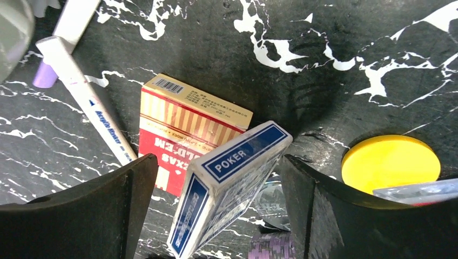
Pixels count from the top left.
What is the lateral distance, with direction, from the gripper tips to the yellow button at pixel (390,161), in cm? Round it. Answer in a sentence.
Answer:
Relative to the jaws, the side-to-side position of the yellow button at pixel (390,161) is 10 centimeters to the right.
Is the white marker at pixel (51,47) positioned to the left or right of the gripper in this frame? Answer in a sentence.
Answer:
The white marker at pixel (51,47) is positioned to the gripper's left.
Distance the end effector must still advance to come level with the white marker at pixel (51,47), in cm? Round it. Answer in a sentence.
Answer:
The white marker at pixel (51,47) lies ahead of the gripper tips, along the gripper axis, by 4 centimeters.
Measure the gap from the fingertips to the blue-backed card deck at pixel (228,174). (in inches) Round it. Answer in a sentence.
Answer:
From the fingertips, the distance to the blue-backed card deck at pixel (228,174) comes to 2 inches.
